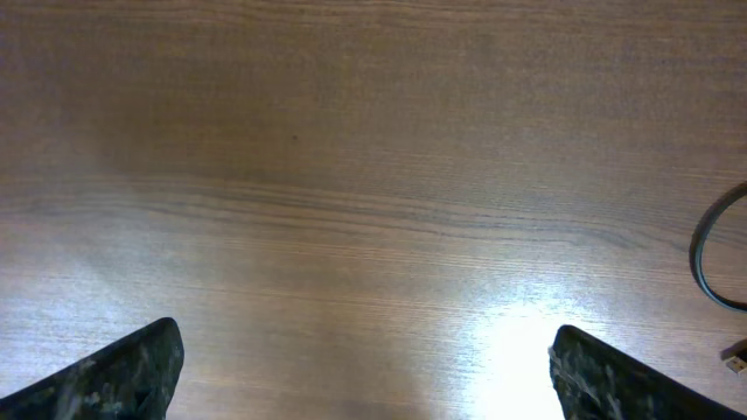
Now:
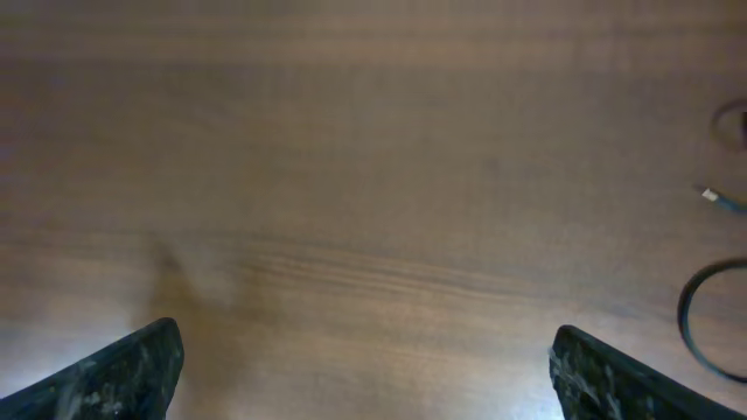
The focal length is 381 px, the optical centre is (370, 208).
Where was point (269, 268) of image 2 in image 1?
[184, 211]
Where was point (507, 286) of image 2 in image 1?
[493, 218]
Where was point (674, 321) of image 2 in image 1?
[685, 250]
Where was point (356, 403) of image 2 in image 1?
[316, 355]
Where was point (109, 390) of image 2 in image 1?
on the gripper
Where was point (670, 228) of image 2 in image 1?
[707, 136]
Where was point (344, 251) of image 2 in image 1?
[282, 184]
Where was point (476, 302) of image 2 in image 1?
[455, 240]
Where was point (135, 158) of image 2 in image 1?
out of view
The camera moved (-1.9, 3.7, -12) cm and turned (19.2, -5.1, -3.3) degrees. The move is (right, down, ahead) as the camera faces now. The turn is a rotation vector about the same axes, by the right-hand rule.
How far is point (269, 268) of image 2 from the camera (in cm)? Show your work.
In image 1: (184, 211)
Lens distortion: small
Corrected for the turn = (184, 211) rotated by (-19.2, 5.1, 3.3) degrees = (212, 331)
Parallax in y = 331 - 268 = 63 px
Pixels from centre = 331 - 208 = 123 px
Depth = (focal length · move down - pixels from centre · move ahead) / parallax = (381 · 3.7 - 123 · (-12)) / 63 = (1409.7 - (-1476)) / 63 = 2885.7 / 63 = 45.8 cm
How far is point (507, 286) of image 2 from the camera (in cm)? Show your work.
In image 1: (493, 218)
Lens distortion: small
Corrected for the turn = (493, 218) rotated by (-19.2, 5.1, 3.3) degrees = (538, 364)
Parallax in y = 364 - 286 = 78 px
Pixels from centre = 364 - 208 = 156 px
Depth = (focal length · move down - pixels from centre · move ahead) / parallax = (381 · 3.7 - 156 · (-12)) / 78 = (1409.7 - (-1872)) / 78 = 3281.7 / 78 = 42.1 cm
